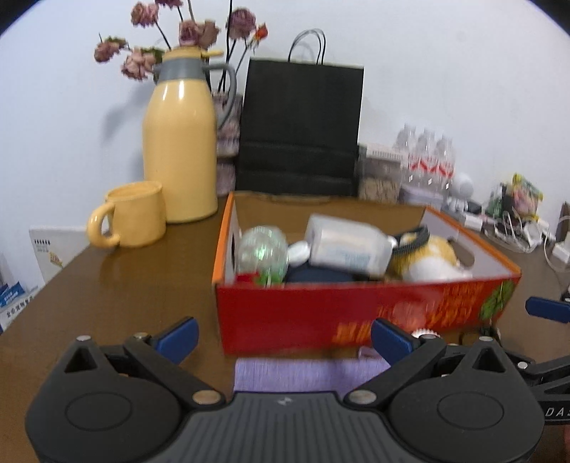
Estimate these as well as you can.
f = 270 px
What's the z-distance of the black paper bag at column 301, row 124 from the camera? -> The black paper bag at column 301, row 124 has a depth from the camera of 516 millimeters.
camera to the purple cloth at column 306, row 373 distance pls -> From the viewpoint of this photo, the purple cloth at column 306, row 373 is 186 millimeters away.
Need depth of the yellow mug at column 133, row 213 from the camera. -> Seen from the camera, the yellow mug at column 133, row 213 lies at a depth of 326 millimeters.
Is the yellow-and-white plush toy at column 427, row 256 further away from the camera than pixel column 201, row 180? Write 1 for yes and 0 for no. -> 0
Range to the red cardboard box at column 356, row 313? -> From where the picture was taken, the red cardboard box at column 356, row 313 is about 189 millimeters away.
What is the depth value of the yellow jug at column 179, row 142? -> The estimated depth of the yellow jug at column 179, row 142 from the camera is 377 millimeters.
Out of pixel column 504, row 164 and the shiny ball at column 262, row 249, which is closer in? -> Depth-wise, of pixel column 504, row 164 and the shiny ball at column 262, row 249, the nearer is the shiny ball at column 262, row 249.
closer to camera: pixel column 388, row 142 or pixel column 267, row 245? -> In this photo, of pixel column 388, row 142 and pixel column 267, row 245, the one closer to the camera is pixel column 267, row 245.
